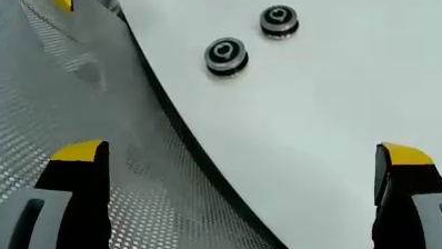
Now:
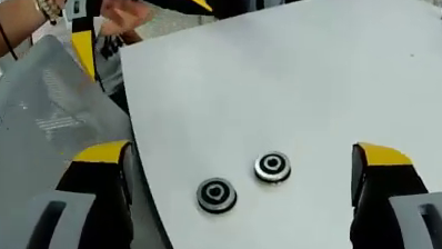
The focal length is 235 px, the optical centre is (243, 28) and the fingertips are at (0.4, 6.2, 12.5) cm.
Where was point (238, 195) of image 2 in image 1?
[248, 52]
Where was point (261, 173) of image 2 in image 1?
[268, 26]
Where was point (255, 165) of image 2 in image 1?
[261, 18]
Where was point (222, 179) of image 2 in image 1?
[229, 38]
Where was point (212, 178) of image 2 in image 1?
[219, 39]
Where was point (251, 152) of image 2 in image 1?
[254, 14]
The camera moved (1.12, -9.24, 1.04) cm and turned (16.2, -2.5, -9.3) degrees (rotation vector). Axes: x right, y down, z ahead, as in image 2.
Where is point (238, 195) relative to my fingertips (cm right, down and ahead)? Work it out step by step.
Match in image 1: (248, 52)
Lens distortion: too large to triangulate
Estimated depth ≈ 21.9 cm
Right of the camera ≈ -0.6 cm
Down from the camera ≈ 19.0 cm
From the fingertips = (right, down, depth) - fingertips = (-0.6, 19.0, 21.9) - (0.4, 6.2, 12.5) = (-1.0, 12.8, 9.4) cm
If I closed now, would that point be between the fingertips? no
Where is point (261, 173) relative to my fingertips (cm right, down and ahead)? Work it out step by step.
Match in image 1: (268, 26)
Lens distortion: too large to triangulate
Estimated depth ≈ 23.0 cm
Right of the camera ≈ 2.1 cm
Down from the camera ≈ 16.5 cm
From the fingertips = (right, down, depth) - fingertips = (2.1, 16.5, 23.0) - (0.4, 6.2, 12.5) = (1.7, 10.3, 10.5) cm
If I closed now, would that point be between the fingertips? no
